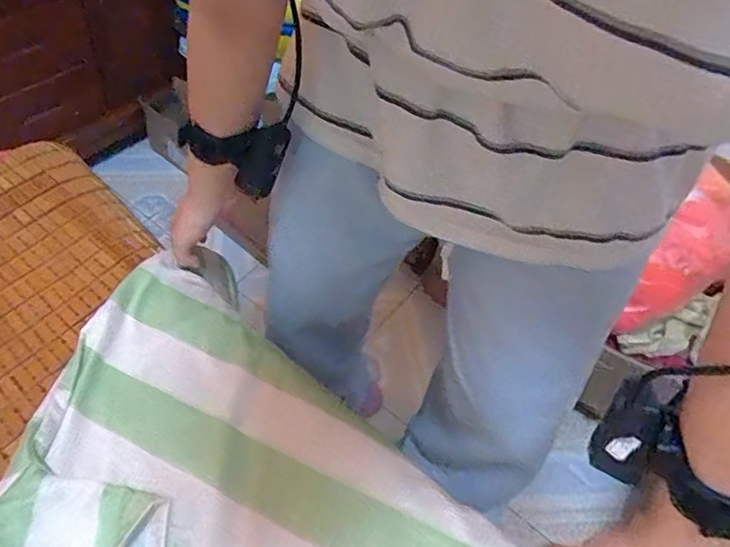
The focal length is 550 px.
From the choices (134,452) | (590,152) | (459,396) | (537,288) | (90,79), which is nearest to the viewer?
(590,152)

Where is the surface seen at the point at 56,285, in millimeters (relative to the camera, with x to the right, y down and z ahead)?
(-344, 14, 574)

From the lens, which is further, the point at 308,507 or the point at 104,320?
the point at 104,320

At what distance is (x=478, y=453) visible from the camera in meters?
0.675

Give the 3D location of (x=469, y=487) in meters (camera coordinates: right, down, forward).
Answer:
(0.110, 0.238, 0.693)

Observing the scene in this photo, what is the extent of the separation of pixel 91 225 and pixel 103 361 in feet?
0.673

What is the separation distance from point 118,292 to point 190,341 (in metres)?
0.097

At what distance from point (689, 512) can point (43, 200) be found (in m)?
0.689

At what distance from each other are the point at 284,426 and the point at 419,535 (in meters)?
0.140

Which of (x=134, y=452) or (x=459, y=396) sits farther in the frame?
(x=459, y=396)

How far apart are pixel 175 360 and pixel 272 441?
12.4cm

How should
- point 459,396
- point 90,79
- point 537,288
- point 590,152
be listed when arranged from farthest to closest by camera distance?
point 90,79 → point 459,396 → point 537,288 → point 590,152

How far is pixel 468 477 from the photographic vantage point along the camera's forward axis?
69.1 centimetres

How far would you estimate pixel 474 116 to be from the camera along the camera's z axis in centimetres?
40.9

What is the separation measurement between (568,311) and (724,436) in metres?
0.178

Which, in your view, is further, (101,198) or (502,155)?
(101,198)

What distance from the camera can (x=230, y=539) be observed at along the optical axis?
0.454 meters

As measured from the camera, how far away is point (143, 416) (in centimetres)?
50.3

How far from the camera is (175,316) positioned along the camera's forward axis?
56.8cm

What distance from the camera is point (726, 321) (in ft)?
1.130

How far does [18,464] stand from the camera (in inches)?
17.17

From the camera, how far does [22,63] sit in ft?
3.519

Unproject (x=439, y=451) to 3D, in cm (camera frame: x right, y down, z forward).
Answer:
(8.0, 20.6, 71.1)
